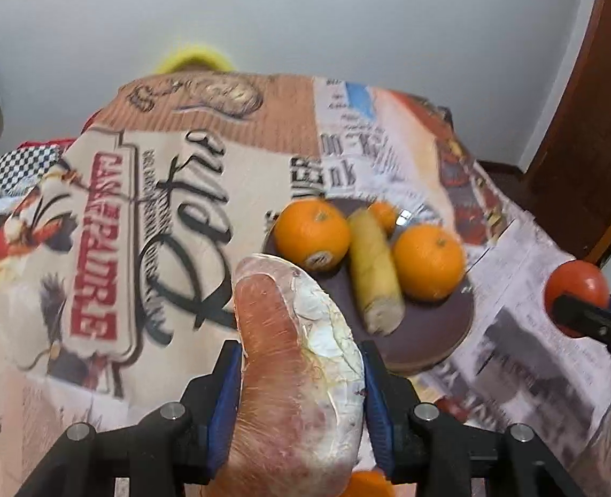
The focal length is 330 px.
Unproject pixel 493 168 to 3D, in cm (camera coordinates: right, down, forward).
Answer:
(126.3, -55.0, 191.0)

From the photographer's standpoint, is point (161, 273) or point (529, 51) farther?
point (529, 51)

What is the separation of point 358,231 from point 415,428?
0.220m

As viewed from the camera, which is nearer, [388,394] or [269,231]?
[388,394]

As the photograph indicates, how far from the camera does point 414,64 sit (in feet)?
4.248

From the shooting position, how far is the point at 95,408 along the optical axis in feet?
0.522

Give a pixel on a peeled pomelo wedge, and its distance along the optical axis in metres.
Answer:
[296,402], 0.093 metres

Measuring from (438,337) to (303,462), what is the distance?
19.3cm

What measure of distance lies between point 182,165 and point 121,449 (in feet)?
1.064

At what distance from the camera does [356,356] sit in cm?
10.4

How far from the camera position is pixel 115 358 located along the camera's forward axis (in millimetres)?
193

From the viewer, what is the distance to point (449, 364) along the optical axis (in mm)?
233

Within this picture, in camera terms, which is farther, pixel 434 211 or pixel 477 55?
pixel 477 55

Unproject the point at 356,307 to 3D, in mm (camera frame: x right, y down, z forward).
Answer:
(41, 48, 262)

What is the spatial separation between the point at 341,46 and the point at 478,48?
2.468ft

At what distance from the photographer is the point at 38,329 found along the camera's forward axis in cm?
18.2

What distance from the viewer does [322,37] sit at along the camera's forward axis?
3.696 ft

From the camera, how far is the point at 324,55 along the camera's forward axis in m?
1.186
